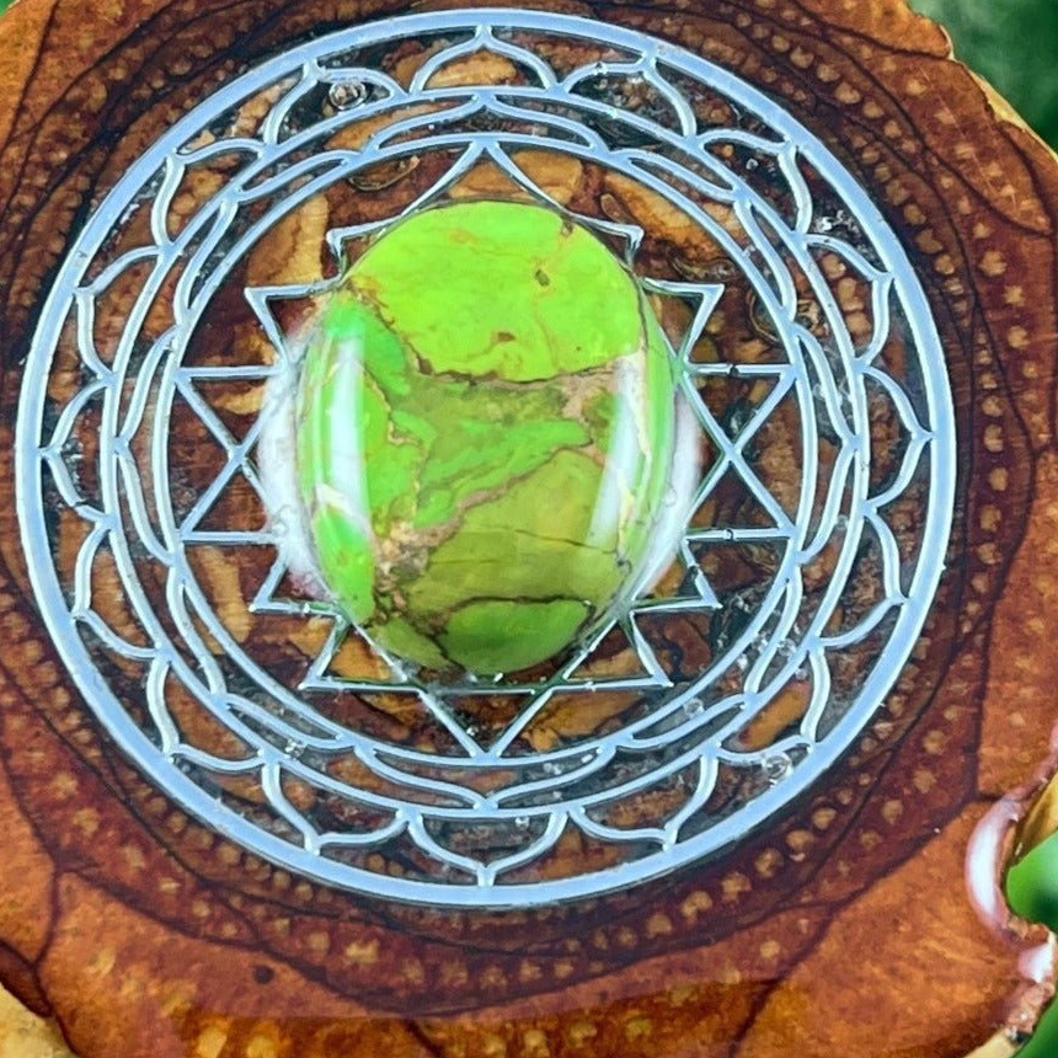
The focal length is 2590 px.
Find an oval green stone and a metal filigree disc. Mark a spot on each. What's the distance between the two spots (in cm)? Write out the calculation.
Oval green stone: pixel (482, 437), depth: about 7.9 cm
Metal filigree disc: pixel (635, 683), depth: about 8.4 cm
Offset in the image plane: about 0.9 cm
Depth offset = 8.4 - 7.9 = 0.5 cm
Straight-line distance = sqrt(offset in the image plane^2 + depth offset^2) = sqrt(0.9^2 + 0.5^2) = 1.0 cm
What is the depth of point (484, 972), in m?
0.08
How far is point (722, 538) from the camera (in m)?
0.09
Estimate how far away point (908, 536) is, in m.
0.08
